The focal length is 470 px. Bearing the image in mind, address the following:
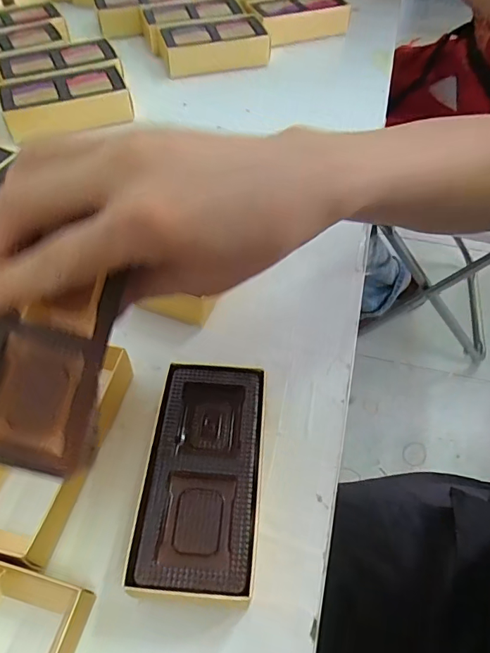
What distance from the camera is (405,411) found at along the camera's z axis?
107.9cm

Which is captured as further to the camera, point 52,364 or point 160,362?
point 160,362

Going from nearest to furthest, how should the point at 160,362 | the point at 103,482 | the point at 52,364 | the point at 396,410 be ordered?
the point at 52,364 → the point at 103,482 → the point at 160,362 → the point at 396,410

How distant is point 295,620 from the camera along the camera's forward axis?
0.22 meters

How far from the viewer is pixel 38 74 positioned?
446 mm

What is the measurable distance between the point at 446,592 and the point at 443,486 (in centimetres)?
12.8

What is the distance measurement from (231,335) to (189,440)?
0.08 metres

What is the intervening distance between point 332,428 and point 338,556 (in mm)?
140

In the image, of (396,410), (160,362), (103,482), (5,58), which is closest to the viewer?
(103,482)

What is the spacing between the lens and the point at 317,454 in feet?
0.88

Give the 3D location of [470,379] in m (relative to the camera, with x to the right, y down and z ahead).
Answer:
(0.545, 0.128, 1.132)

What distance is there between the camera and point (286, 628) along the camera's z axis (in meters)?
0.22

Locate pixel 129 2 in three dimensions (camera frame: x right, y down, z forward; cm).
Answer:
(-13.5, -37.9, 54.8)

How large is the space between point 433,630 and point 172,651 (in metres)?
0.20

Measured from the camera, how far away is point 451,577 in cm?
33.3

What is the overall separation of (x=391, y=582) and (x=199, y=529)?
19.7 cm

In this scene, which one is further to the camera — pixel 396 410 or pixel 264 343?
pixel 396 410

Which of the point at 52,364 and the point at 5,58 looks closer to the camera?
the point at 52,364

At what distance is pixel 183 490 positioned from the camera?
0.755ft

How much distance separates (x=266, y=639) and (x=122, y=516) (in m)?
0.09

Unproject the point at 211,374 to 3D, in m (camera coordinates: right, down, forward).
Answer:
(-0.019, 0.027, 0.264)

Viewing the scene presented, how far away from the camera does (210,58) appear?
49.2cm

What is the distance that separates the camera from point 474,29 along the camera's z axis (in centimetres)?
72.9
